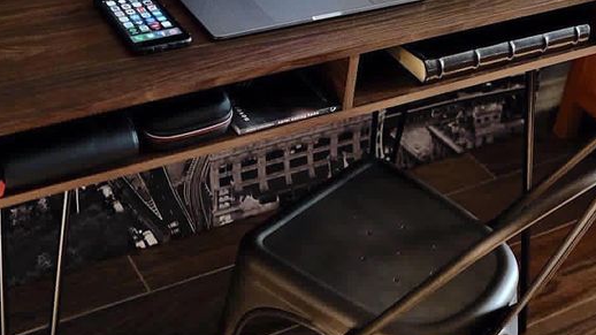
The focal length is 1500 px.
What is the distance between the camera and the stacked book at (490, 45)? about 2.35 meters
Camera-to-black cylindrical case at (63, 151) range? about 2.08 meters
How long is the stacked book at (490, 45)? about 0.30 meters
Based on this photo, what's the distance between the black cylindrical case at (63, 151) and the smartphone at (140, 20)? about 0.25 meters
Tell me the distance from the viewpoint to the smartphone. about 2.22 meters
